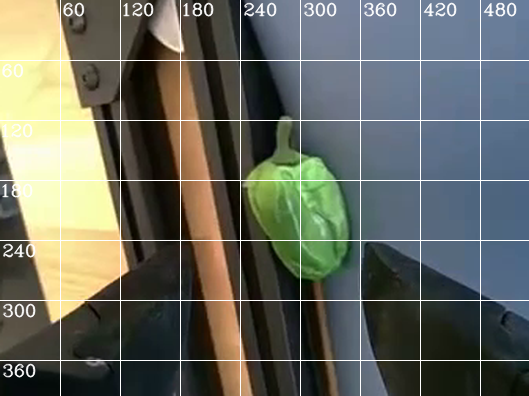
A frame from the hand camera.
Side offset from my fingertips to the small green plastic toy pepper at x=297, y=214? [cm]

1.1 to the right

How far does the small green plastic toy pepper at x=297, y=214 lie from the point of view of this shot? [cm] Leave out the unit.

13.6

